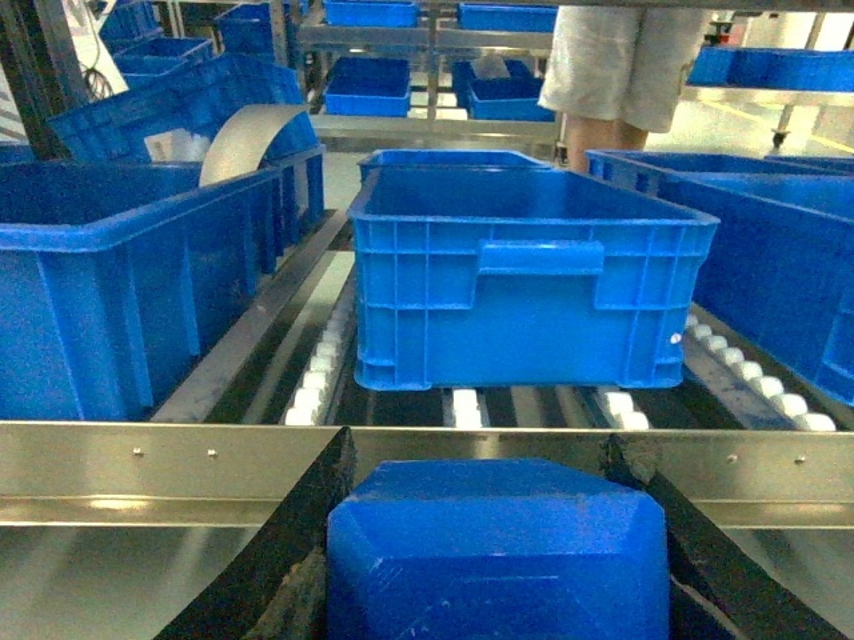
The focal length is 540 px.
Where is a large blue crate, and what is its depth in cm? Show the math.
Pixel: (565, 267)
Edges: (358, 278), (694, 276)
Size in pixels = √((694 − 358)² + (278 − 276)²) = 336 px
Actual size ≈ 29.6 cm
Depth = focal length × actual size / size in pixels = 540 × 29.6 / 336 = 47.6 cm
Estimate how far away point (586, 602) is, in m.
0.061
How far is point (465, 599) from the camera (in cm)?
6.1
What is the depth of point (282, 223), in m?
0.887
